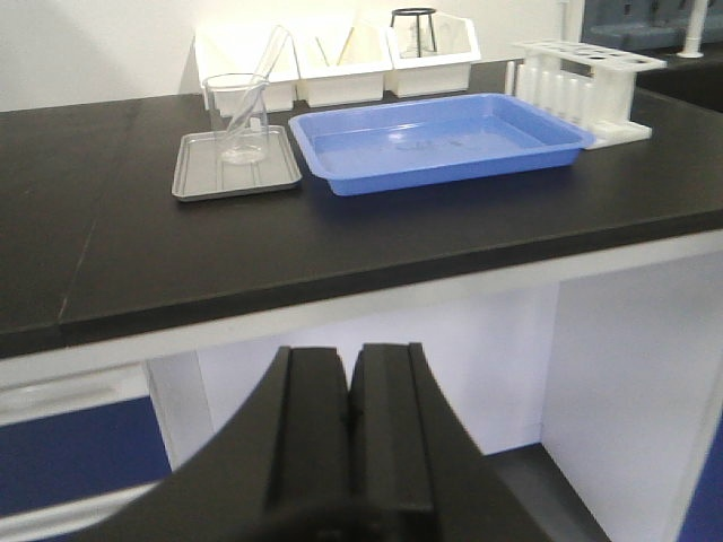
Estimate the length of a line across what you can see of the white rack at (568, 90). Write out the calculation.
True span ≈ 18.8 cm
Edges: (506, 78), (631, 104)
Apparent span = √((631 − 506)² + (104 − 78)²) = 128 px
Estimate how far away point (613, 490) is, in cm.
100.1
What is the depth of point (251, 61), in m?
1.097
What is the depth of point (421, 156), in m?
0.718
